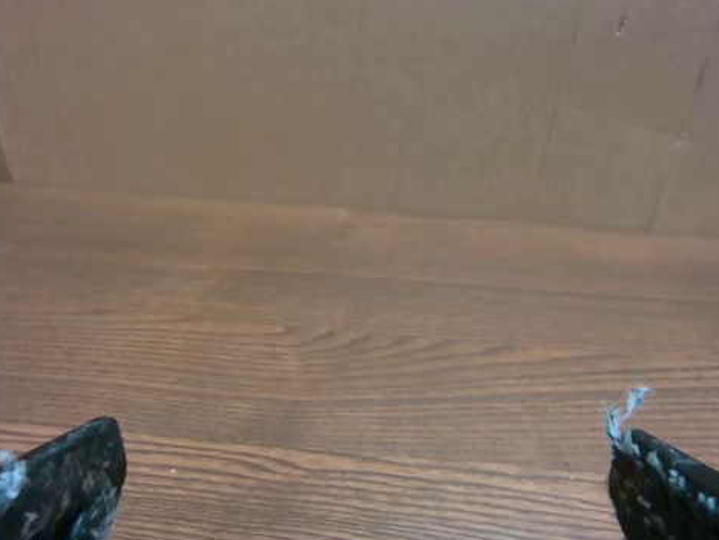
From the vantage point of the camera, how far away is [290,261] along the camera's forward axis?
1.667 feet

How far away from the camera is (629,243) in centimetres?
57.1

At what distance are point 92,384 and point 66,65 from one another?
42.9 centimetres

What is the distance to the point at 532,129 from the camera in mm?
564

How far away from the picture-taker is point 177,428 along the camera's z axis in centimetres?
31.4

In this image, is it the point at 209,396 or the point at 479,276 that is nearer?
the point at 209,396

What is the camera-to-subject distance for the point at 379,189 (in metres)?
0.617

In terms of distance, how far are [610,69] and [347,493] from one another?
0.505 m

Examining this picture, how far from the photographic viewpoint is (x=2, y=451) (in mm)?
296

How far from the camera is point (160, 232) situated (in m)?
0.555

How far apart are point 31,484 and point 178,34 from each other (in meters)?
0.588

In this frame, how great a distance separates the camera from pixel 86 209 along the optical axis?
60.2 cm

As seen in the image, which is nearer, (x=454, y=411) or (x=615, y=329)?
(x=454, y=411)

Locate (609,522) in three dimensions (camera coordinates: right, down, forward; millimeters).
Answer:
(137, 138, 265)

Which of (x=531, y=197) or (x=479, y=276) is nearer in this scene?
(x=479, y=276)

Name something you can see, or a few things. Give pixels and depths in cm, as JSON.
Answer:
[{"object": "cardboard wall", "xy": [344, 103], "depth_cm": 57.4}]

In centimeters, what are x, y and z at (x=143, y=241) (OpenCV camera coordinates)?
(-22.9, -3.0, 53.5)

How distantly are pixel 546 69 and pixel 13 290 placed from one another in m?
0.567
